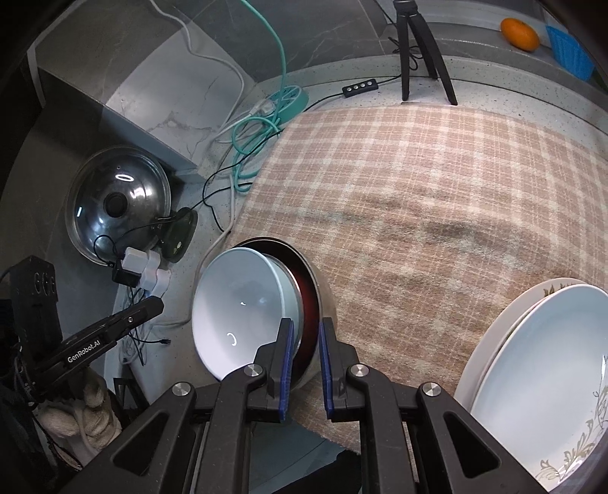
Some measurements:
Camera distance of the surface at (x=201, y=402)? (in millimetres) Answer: Around 65 millimetres
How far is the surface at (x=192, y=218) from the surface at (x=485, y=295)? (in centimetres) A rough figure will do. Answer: Around 52 centimetres
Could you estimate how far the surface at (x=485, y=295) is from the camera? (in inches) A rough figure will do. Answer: Around 6 inches
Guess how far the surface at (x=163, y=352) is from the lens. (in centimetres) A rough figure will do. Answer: Around 41 centimetres
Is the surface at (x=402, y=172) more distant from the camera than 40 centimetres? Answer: No
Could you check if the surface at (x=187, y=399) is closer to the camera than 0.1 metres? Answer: Yes
